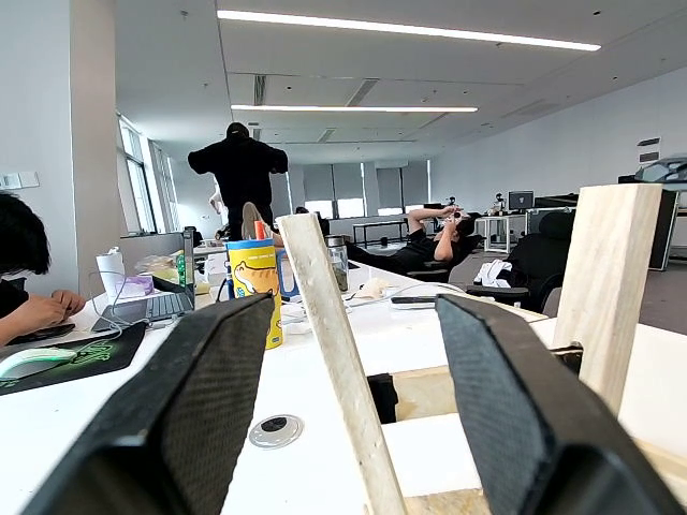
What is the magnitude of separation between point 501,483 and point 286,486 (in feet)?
0.911

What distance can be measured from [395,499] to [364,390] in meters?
0.059

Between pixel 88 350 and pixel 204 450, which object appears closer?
pixel 204 450

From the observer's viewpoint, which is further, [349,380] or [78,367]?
[78,367]

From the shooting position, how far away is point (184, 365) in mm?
60

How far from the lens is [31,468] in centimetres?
33.3

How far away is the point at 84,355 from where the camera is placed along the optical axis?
65.8cm

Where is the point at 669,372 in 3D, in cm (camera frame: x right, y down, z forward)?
(40.0, 11.5, 40.4)

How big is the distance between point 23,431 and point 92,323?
592mm

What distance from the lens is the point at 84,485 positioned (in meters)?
0.044

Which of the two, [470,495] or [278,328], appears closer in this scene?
[470,495]

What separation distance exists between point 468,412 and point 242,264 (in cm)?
55.5

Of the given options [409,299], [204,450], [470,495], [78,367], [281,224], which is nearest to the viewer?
[204,450]

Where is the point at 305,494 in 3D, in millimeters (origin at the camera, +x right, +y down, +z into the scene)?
(-38, 180, 276)

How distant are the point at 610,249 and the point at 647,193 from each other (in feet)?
0.105

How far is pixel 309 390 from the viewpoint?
44.8 cm

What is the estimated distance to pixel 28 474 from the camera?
32.3 centimetres

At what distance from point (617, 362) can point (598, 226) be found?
73 mm

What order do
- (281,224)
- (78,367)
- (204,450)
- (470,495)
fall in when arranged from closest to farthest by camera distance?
(204,450) < (281,224) < (470,495) < (78,367)

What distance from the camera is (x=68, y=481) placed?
0.043 metres

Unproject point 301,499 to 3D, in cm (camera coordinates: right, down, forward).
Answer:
(-4.1, 18.2, 27.1)

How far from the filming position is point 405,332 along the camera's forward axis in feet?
2.087

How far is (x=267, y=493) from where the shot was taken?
0.281 m
